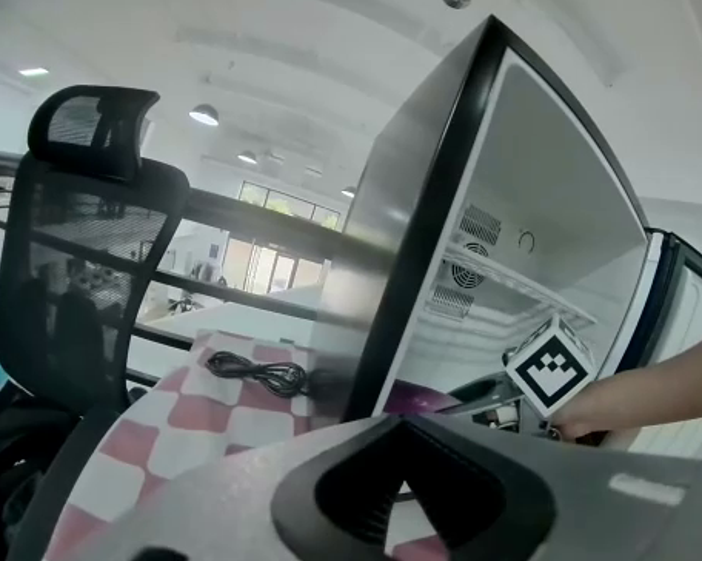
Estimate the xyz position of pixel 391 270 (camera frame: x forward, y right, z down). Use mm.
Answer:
(139, 24, -6)

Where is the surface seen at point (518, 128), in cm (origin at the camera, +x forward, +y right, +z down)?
(17.6, 15.8, -15.8)

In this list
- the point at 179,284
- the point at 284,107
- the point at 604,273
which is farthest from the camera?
the point at 284,107

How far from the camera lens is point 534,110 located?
0.473 ft

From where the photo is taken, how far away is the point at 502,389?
7.90 inches

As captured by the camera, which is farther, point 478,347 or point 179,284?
point 179,284

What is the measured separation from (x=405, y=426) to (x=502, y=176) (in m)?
0.34

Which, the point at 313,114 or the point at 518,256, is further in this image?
the point at 313,114

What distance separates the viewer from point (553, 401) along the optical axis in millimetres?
145

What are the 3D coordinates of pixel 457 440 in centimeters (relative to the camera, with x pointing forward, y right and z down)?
(7.0, 3.9, 6.0)

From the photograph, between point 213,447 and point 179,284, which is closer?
point 213,447

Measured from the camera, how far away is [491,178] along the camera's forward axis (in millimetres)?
290

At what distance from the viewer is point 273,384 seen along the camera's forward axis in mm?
388

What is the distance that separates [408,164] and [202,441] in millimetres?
378

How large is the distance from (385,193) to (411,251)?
85mm

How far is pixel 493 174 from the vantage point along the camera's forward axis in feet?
0.92

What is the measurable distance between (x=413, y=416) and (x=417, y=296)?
7.4 cm

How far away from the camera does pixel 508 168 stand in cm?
25.0

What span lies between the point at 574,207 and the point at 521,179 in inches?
3.86

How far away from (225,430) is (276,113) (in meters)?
5.05

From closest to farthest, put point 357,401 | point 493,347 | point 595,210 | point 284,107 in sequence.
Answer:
point 357,401
point 595,210
point 493,347
point 284,107

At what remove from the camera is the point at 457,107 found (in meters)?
0.12

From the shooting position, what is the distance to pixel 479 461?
54 millimetres
